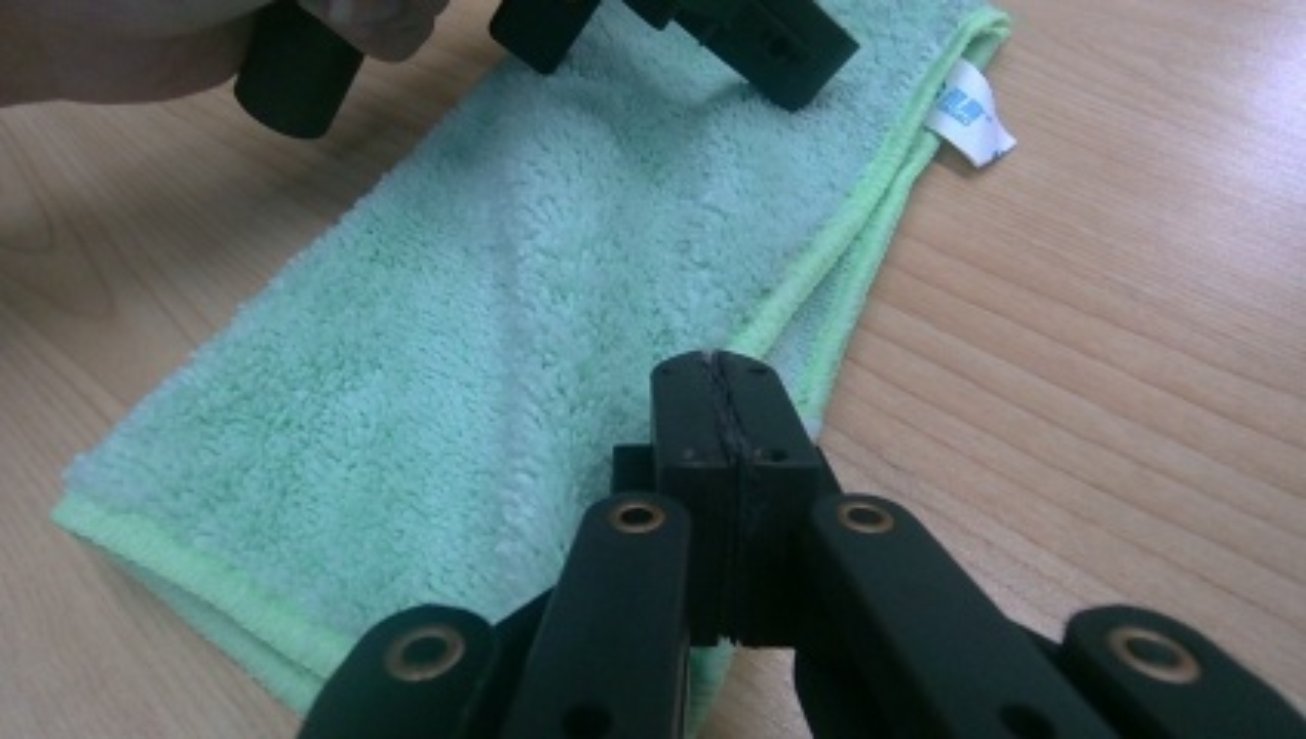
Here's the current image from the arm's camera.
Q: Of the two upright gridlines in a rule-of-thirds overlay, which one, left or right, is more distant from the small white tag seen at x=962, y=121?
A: left
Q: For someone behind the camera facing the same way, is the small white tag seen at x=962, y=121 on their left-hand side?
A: no
